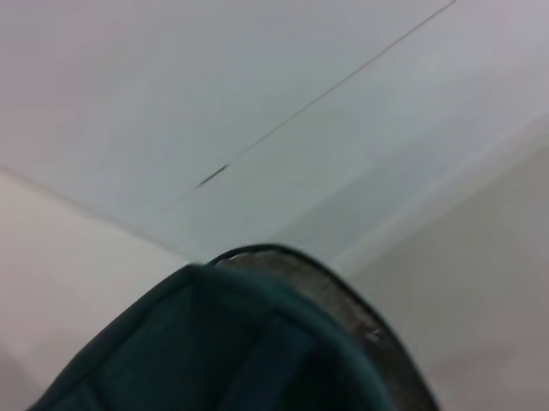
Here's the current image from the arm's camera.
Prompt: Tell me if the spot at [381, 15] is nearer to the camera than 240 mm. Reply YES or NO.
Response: NO.

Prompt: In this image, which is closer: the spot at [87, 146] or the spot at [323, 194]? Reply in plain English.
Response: I'd say the spot at [87, 146].

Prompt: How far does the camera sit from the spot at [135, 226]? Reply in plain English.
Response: The camera is 646 mm from the spot at [135, 226].

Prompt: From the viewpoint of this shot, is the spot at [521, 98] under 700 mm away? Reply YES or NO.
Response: NO.

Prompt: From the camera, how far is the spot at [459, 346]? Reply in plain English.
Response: Close to 1436 mm.

